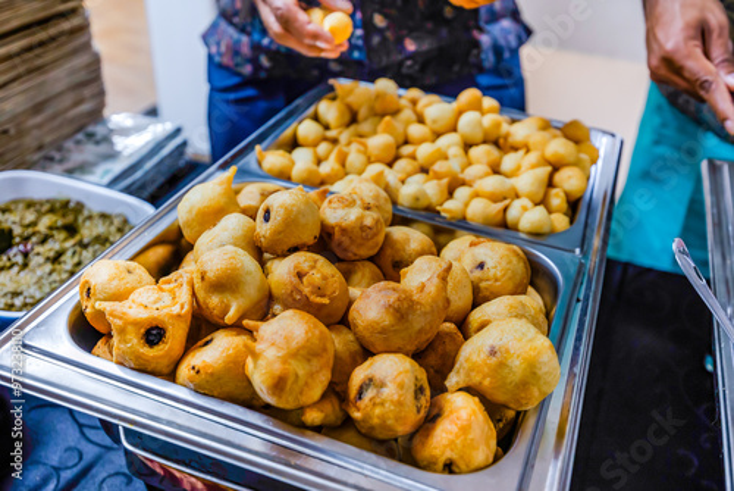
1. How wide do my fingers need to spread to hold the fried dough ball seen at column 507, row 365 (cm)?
5.7 centimeters
